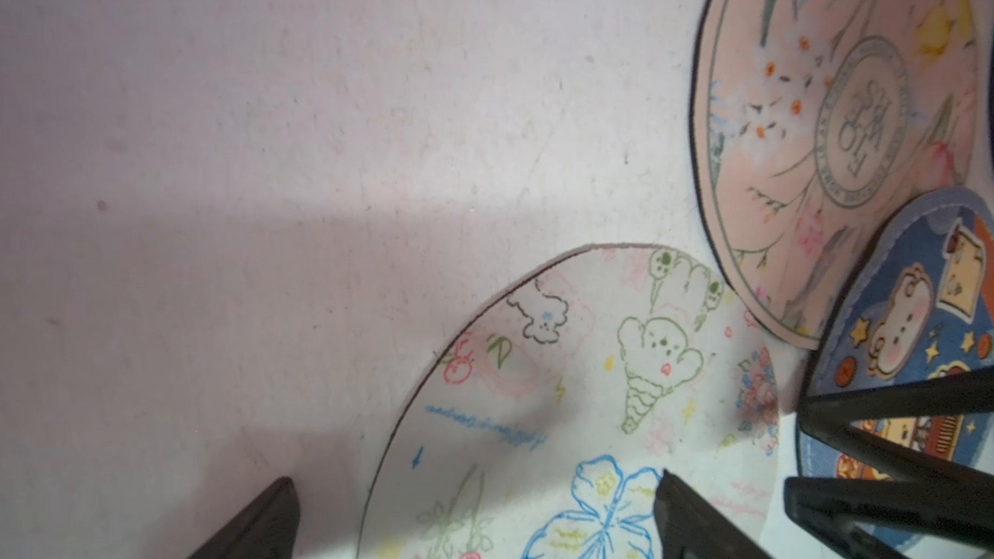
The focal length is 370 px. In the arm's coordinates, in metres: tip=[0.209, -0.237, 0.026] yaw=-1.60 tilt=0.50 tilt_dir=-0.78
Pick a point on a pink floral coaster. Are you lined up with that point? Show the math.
Pink floral coaster: pixel (835, 95)
Where the gripper would land: (453, 465)
Error right in the picture ≈ 0.159 m
Error up in the picture ≈ 0.116 m
Picture right, in the arm's axes = (cos(yaw), sin(yaw)) = (cos(-1.60), sin(-1.60)) = (-0.029, -1.000)
Picture up, in the arm's axes = (-sin(yaw), cos(yaw)) = (1.000, -0.029)
Move = error right · picture right + error up · picture up = 0.159 · (-0.029, -1.000) + 0.116 · (1.000, -0.029) = (0.111, -0.162) m
New position = tip + move = (0.209, -0.237) + (0.111, -0.162) = (0.320, -0.399) m
Distance to move = √(0.111² + (-0.162)²) = 0.196 m
Lined up (within 0.02 m)? 0.196 ≥ 0.02, so no
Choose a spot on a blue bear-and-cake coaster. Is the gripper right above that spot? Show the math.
Blue bear-and-cake coaster: pixel (897, 341)
Where the gripper would land: (453, 465)
Error right in the picture ≈ 0.221 m
Error up in the picture ≈ 0.016 m
Picture right, in the arm's axes = (cos(yaw), sin(yaw)) = (cos(-1.60), sin(-1.60)) = (-0.029, -1.000)
Picture up, in the arm's axes = (-sin(yaw), cos(yaw)) = (1.000, -0.029)
Move = error right · picture right + error up · picture up = 0.221 · (-0.029, -1.000) + 0.016 · (1.000, -0.029) = (0.010, -0.221) m
New position = tip + move = (0.209, -0.237) + (0.010, -0.221) = (0.219, -0.458) m
Distance to move = √(0.010² + (-0.221)²) = 0.221 m
Lined up (within 0.02 m)? 0.221 ≥ 0.02, so no
